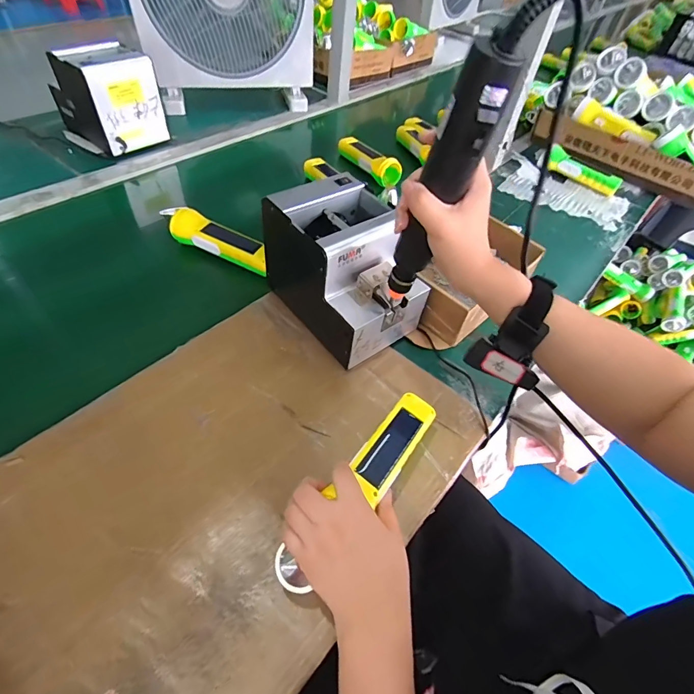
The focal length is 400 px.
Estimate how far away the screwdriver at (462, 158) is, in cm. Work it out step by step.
Opposite edges: (509, 21), (397, 301)
Actual size across the view ≈ 25.8 cm
Size in pixels = √((509 − 397)² + (301 − 21)²) = 302 px
Distance = focal length × actual size ÷ size in pixels = 400 × 25.8 ÷ 302 = 34.2 cm
